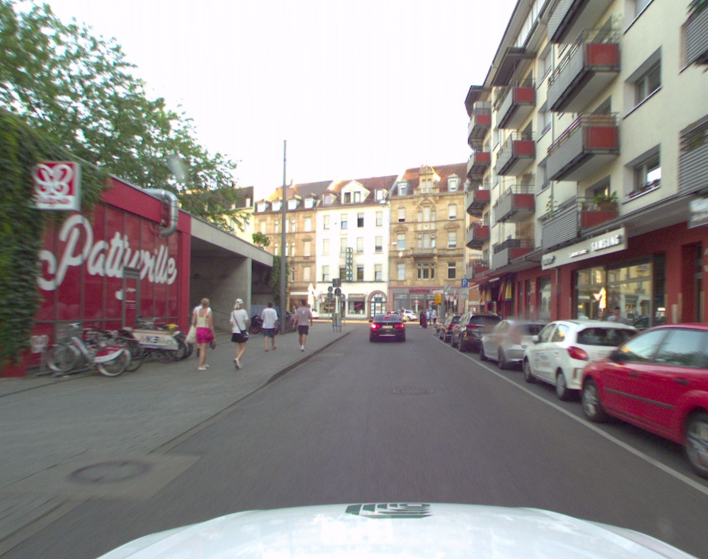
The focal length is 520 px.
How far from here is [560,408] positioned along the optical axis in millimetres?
8213

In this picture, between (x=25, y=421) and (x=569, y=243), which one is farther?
(x=569, y=243)

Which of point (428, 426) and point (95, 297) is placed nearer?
point (428, 426)

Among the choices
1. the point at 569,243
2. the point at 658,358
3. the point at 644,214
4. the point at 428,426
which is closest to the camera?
the point at 658,358

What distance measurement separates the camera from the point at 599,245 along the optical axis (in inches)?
612

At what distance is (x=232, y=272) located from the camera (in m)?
29.0

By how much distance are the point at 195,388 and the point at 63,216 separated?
5.59 meters

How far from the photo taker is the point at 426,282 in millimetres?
68957

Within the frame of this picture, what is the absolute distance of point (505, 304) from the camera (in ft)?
110

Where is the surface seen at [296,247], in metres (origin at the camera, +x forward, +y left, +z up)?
(78.78, 8.40, 4.63)

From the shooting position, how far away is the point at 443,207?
225 feet

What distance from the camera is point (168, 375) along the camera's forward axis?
12177 mm

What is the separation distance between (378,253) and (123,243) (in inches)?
2275

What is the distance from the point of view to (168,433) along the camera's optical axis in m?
6.73

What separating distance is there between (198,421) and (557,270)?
63.3ft

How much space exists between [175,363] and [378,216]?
198ft

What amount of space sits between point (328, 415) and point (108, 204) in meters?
10.2

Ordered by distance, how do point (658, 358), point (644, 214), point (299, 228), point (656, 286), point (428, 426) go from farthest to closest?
point (299, 228) > point (656, 286) > point (644, 214) > point (428, 426) > point (658, 358)

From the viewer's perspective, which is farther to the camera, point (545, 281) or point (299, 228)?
point (299, 228)

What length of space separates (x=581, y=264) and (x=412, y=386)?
1274 centimetres

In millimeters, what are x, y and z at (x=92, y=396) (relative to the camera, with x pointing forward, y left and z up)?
(9291, 4575, -2059)

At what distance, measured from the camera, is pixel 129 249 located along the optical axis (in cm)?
1597

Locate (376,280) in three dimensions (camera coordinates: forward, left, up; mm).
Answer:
(72356, -3466, -286)
